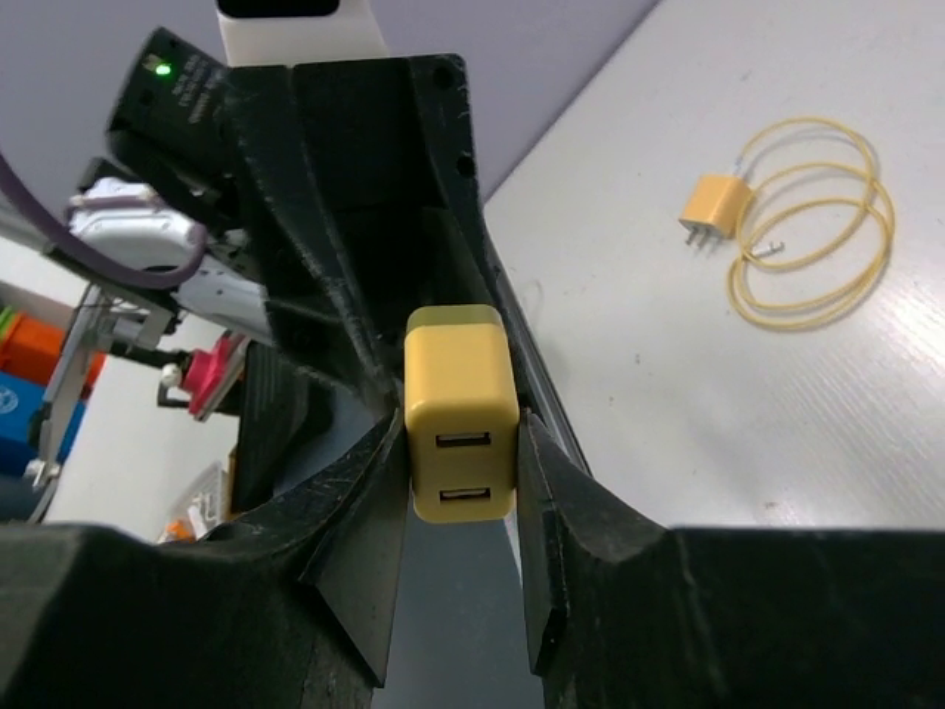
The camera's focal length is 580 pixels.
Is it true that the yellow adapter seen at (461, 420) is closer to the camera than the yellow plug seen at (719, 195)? yes
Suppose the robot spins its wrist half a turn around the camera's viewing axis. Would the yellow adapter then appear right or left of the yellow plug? right
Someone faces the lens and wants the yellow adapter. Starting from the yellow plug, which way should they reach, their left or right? right
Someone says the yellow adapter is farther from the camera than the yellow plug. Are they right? no
